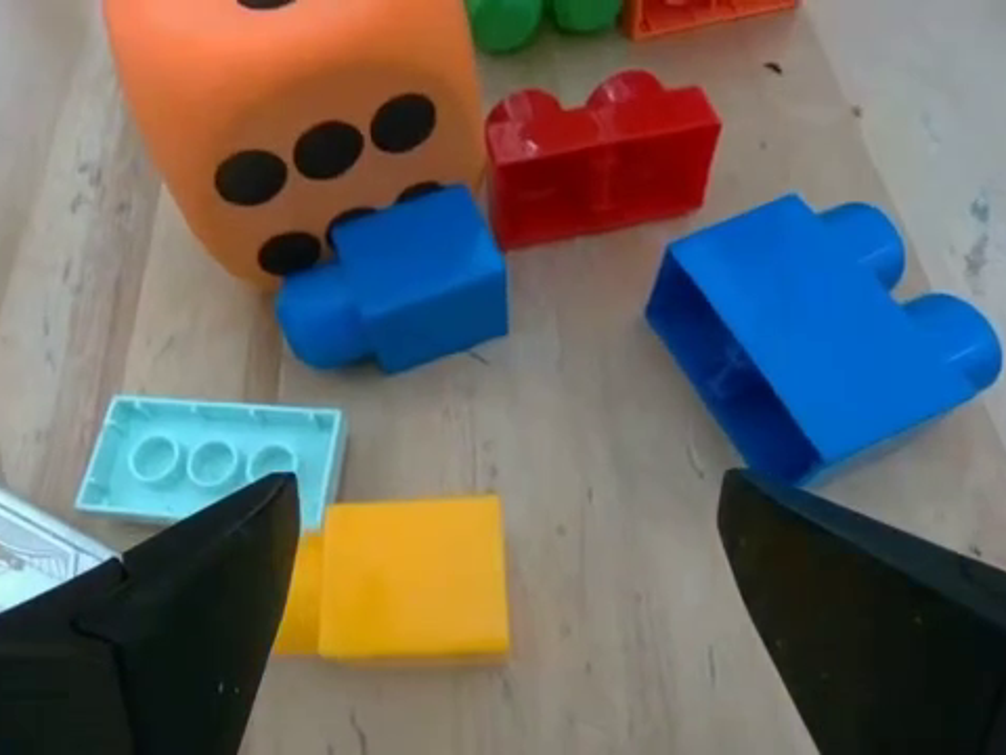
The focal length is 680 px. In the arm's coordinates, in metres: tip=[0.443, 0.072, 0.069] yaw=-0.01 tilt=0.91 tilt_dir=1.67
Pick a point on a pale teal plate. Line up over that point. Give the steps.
Pale teal plate: pixel (210, 460)
Where the gripper would land: (514, 555)
Offset right in the picture ≈ -0.076 m
Offset up in the picture ≈ 0.031 m
Picture right, in the arm's axes = (cos(yaw), sin(yaw)) = (cos(-0.01), sin(-0.01)) = (1.000, -0.010)
Picture up, in the arm's axes = (-sin(yaw), cos(yaw)) = (0.010, 1.000)
Move = offset right × picture right + offset up × picture up = -0.076 × (1.000, -0.010) + 0.031 × (0.010, 1.000) = (-0.076, 0.032) m
New position = tip + move = (0.443, 0.072) + (-0.076, 0.032) = (0.367, 0.104) m
Length of the move = √((-0.076)² + 0.032²) = 0.082 m
Already lined up (within 0.02 m)? 0.082 ≥ 0.02, so no
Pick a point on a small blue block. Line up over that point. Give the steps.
Small blue block: pixel (395, 284)
Where the gripper would land: (514, 555)
Offset right in the picture ≈ -0.027 m
Offset up in the picture ≈ 0.068 m
Picture right, in the arm's axes = (cos(yaw), sin(yaw)) = (cos(-0.01), sin(-0.01)) = (1.000, -0.010)
Picture up, in the arm's axes = (-sin(yaw), cos(yaw)) = (0.010, 1.000)
Move = offset right × picture right + offset up × picture up = -0.027 × (1.000, -0.010) + 0.068 × (0.010, 1.000) = (-0.026, 0.068) m
New position = tip + move = (0.443, 0.072) + (-0.026, 0.068) = (0.417, 0.140) m
Length of the move = √((-0.026)² + 0.068²) = 0.073 m
Already lined up (within 0.02 m)? 0.073 ≥ 0.02, so no
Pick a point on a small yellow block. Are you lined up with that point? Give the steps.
Small yellow block: pixel (405, 581)
Where the gripper would land: (514, 555)
Offset right in the picture ≈ -0.022 m
Offset up in the picture ≈ -0.004 m
Picture right, in the arm's axes = (cos(yaw), sin(yaw)) = (cos(-0.01), sin(-0.01)) = (1.000, -0.010)
Picture up, in the arm's axes = (-sin(yaw), cos(yaw)) = (0.010, 1.000)
Move = offset right × picture right + offset up × picture up = -0.022 × (1.000, -0.010) + (-0.004) × (0.010, 1.000) = (-0.022, -0.004) m
New position = tip + move = (0.443, 0.072) + (-0.022, -0.004) = (0.421, 0.068) m
Length of the move = √((-0.022)² + (-0.004)²) = 0.022 m
Lined up (within 0.02 m)? 0.022 ≥ 0.02, so no
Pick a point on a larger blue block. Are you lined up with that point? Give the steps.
Larger blue block: pixel (816, 359)
Where the gripper would land: (514, 555)
Offset right in the picture ≈ 0.069 m
Offset up in the picture ≈ 0.042 m
Picture right, in the arm's axes = (cos(yaw), sin(yaw)) = (cos(-0.01), sin(-0.01)) = (1.000, -0.010)
Picture up, in the arm's axes = (-sin(yaw), cos(yaw)) = (0.010, 1.000)
Move = offset right × picture right + offset up × picture up = 0.069 × (1.000, -0.010) + 0.042 × (0.010, 1.000) = (0.069, 0.041) m
New position = tip + move = (0.443, 0.072) + (0.069, 0.041) = (0.512, 0.113) m
Length of the move = √(0.069² + 0.041²) = 0.080 m
Lined up (within 0.02 m)? 0.080 ≥ 0.02, so no
